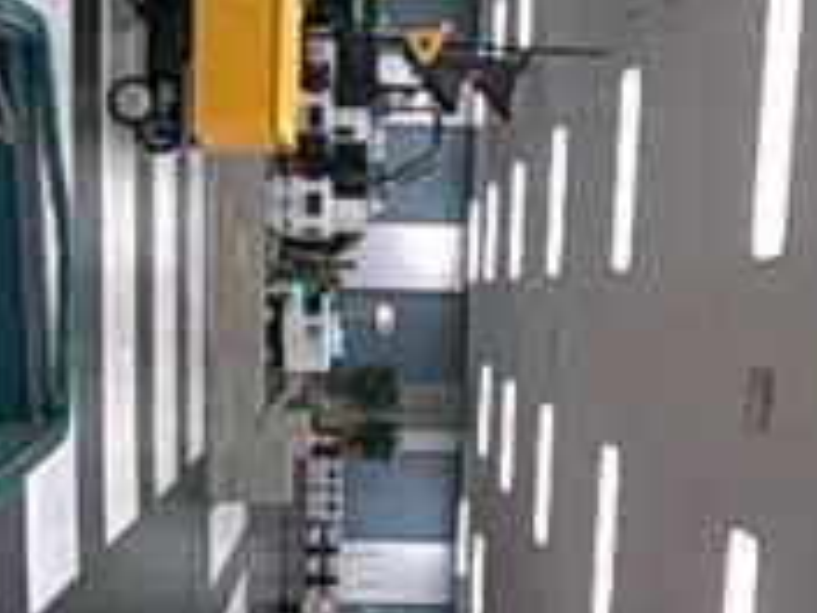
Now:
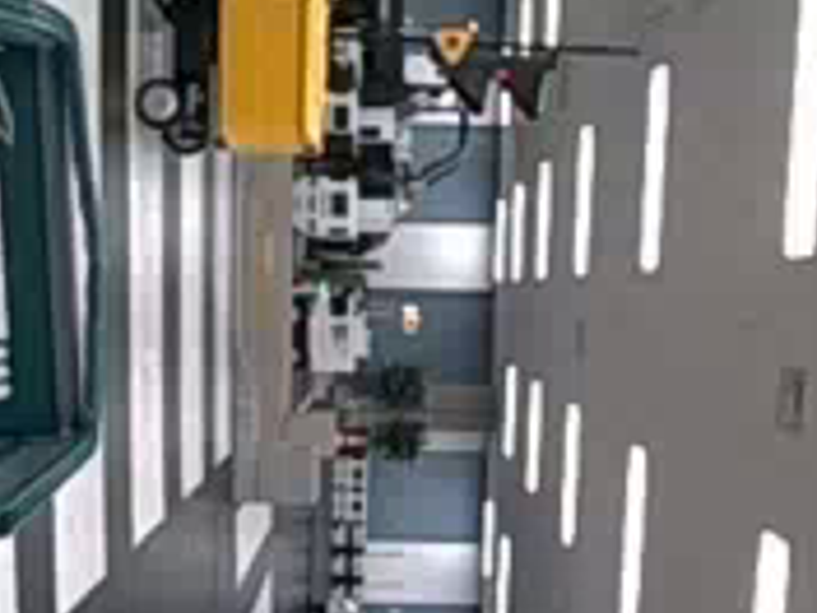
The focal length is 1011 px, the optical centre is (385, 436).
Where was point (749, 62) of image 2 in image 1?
[719, 65]
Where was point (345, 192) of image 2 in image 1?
[319, 192]
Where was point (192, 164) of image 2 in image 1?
[166, 163]
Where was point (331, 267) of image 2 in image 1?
[305, 266]
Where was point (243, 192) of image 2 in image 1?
[217, 191]
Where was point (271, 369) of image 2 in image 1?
[245, 368]
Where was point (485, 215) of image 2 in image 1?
[458, 216]
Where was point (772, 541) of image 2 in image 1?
[741, 539]
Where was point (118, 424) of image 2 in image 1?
[91, 423]
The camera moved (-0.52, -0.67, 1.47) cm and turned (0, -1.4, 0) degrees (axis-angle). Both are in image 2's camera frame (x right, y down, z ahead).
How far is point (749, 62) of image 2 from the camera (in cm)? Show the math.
In image 1: (719, 65)
Lens distortion: small
With the camera's turn undone = (719, 65) rotated by (0, 1.4, 0) degrees = (747, 62)
Parallax in x = 747 − 749 = -2 px, too small to triangulate
Depth by eye ≈ 470.1 cm
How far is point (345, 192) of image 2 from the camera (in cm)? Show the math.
In image 1: (319, 192)
Lens distortion: small
With the camera's turn undone = (319, 192) rotated by (0, 1.4, 0) degrees = (344, 192)
Parallax in x = 344 − 345 = -1 px, too small to triangulate
Depth by eye ≈ 902.7 cm
